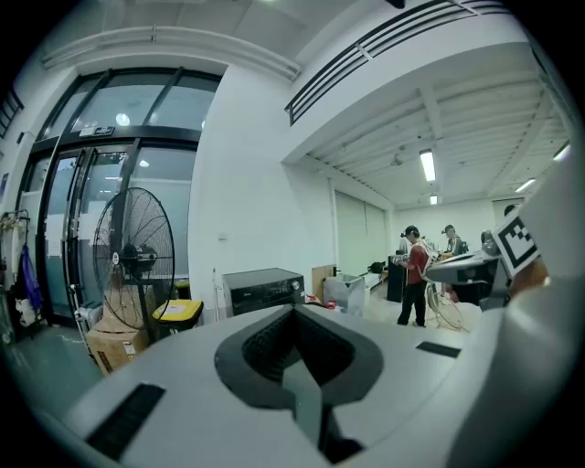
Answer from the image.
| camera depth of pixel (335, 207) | 2.66 m |
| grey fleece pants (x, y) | no grey fleece pants in this image |
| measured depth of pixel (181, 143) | 1.42 m |
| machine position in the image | (264, 289) |
